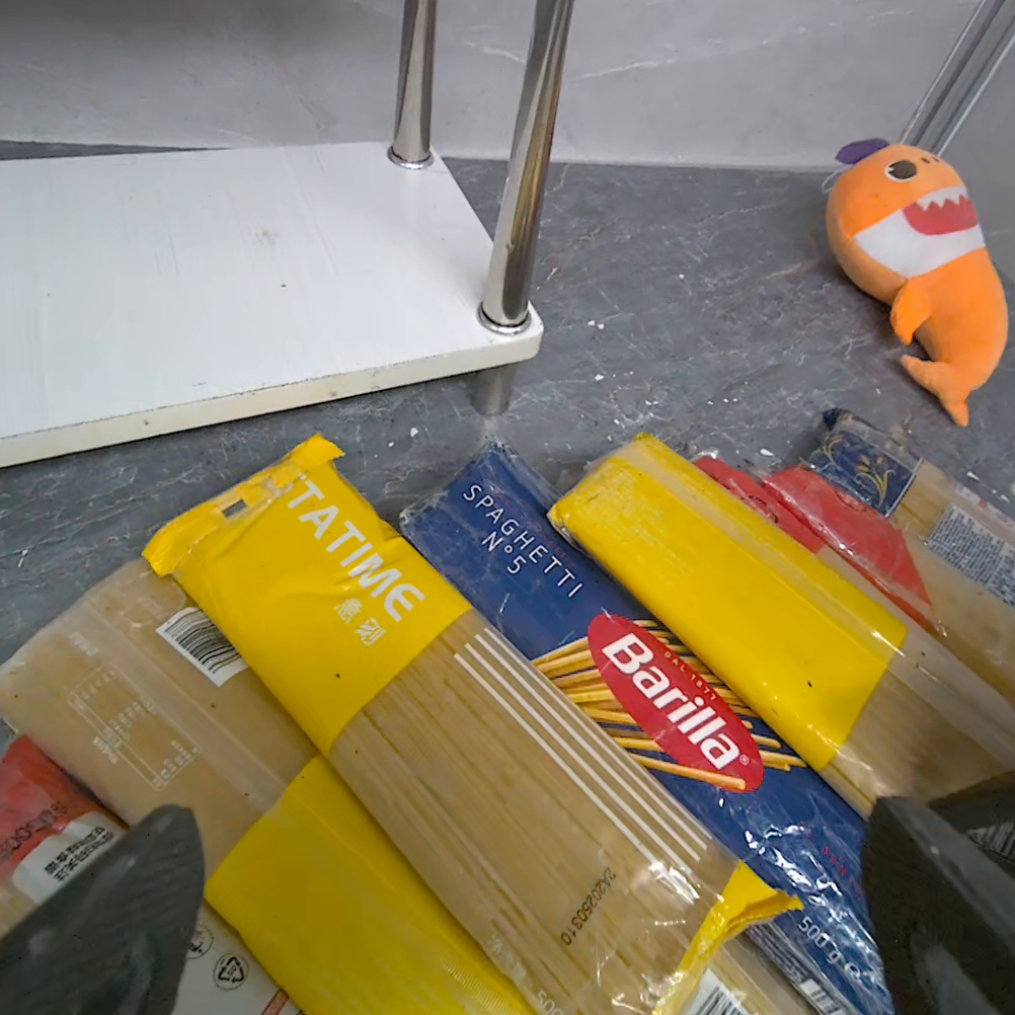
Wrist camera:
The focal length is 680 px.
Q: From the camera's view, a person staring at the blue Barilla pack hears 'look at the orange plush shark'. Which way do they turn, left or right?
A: right
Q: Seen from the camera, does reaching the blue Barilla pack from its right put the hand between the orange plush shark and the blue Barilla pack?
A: yes
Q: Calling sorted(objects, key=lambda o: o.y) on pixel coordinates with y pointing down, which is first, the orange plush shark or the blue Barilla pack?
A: the orange plush shark
